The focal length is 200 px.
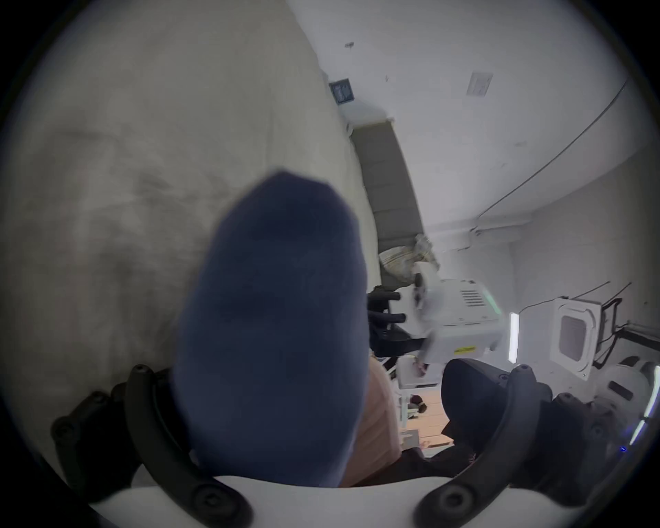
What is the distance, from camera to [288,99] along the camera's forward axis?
192 mm

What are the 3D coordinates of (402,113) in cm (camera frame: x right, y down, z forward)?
(49.5, -103.6, 102.1)

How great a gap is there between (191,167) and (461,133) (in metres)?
1.919

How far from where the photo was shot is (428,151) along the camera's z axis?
1453 millimetres

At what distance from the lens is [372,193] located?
1.005 meters

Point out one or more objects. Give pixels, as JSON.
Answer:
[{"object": "shirt", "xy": [278, 303]}]

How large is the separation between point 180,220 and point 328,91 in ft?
2.792

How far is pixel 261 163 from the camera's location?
13.2 centimetres

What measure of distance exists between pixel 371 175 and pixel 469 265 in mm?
2820

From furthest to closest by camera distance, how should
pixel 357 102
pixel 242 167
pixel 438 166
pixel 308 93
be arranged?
pixel 438 166 > pixel 357 102 > pixel 308 93 > pixel 242 167

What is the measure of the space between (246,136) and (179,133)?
63 millimetres

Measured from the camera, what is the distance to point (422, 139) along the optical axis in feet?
4.263

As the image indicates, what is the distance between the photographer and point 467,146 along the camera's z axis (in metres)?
1.324

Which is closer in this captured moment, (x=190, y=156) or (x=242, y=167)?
(x=190, y=156)

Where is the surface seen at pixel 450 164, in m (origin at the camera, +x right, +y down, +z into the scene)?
(1.275, -1.065, 1.651)

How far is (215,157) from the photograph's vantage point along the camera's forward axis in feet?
0.280

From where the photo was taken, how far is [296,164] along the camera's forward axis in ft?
0.657

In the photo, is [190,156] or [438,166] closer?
[190,156]
